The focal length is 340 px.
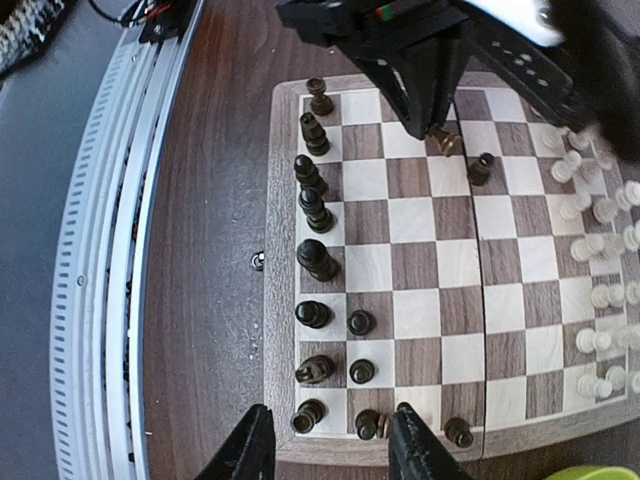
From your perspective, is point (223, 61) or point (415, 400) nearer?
point (415, 400)

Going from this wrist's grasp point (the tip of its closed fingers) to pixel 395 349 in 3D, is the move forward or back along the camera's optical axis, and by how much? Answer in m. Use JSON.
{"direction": "forward", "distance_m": 0.107}

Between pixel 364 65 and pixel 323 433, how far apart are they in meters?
0.221

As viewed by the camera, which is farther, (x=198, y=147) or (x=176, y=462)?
(x=198, y=147)

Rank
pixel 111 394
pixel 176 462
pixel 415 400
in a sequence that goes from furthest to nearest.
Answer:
pixel 111 394 > pixel 176 462 > pixel 415 400

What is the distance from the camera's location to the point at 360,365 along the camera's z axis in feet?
0.626

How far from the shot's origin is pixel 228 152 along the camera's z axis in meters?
0.283

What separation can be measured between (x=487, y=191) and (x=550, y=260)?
0.066 meters

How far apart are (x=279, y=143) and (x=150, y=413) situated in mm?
247

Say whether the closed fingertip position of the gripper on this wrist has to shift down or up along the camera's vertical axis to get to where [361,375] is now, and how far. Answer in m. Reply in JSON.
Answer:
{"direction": "down", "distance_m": 0.027}

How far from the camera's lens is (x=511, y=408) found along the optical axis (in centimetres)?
17.6

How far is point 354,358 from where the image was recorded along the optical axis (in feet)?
0.662

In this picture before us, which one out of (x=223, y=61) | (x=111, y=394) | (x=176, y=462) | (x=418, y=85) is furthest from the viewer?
(x=223, y=61)

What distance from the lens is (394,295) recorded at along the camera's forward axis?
208 millimetres

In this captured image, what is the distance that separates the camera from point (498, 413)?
0.582 ft

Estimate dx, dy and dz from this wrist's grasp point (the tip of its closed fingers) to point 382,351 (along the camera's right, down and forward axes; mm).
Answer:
(34, 16, 108)

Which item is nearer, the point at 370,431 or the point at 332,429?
the point at 370,431

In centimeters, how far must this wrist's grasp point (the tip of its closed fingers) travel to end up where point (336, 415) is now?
11.7

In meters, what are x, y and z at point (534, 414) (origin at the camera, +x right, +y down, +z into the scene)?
(0.137, 0.116, 0.173)

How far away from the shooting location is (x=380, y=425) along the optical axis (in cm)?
17.4

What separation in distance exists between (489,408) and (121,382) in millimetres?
291

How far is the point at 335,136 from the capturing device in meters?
0.243

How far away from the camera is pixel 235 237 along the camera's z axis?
26.1 cm

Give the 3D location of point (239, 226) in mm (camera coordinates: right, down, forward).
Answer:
(-68, -9, 263)

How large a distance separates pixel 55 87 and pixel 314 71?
414 millimetres

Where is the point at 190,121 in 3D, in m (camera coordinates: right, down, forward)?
(-0.131, -0.113, 0.300)

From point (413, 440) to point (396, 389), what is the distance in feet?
0.440
